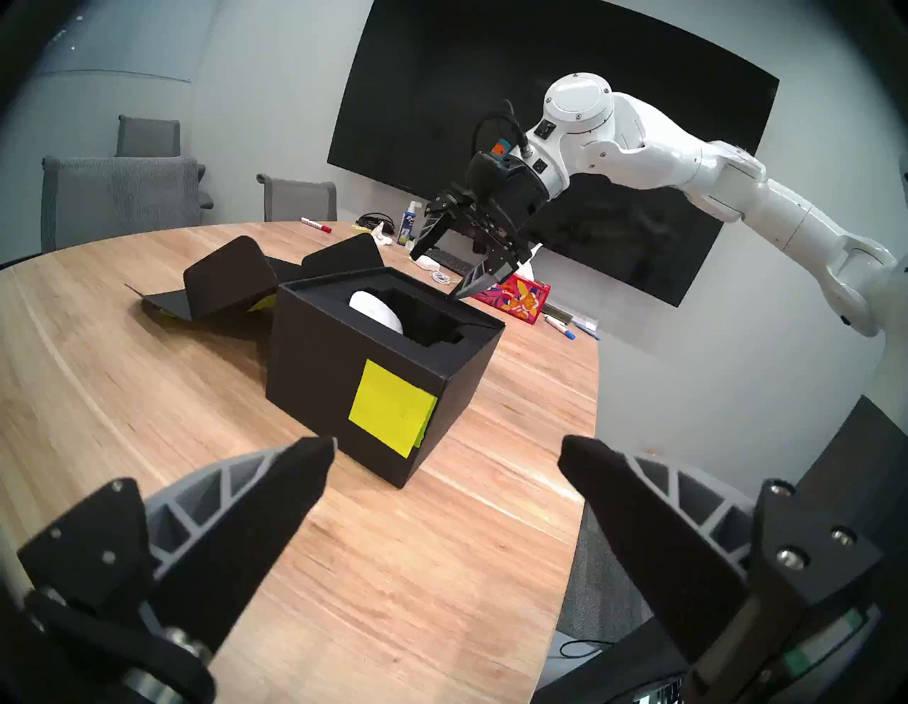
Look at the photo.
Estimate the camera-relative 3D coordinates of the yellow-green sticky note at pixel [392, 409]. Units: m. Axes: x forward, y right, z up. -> 0.353, -0.060, -0.061
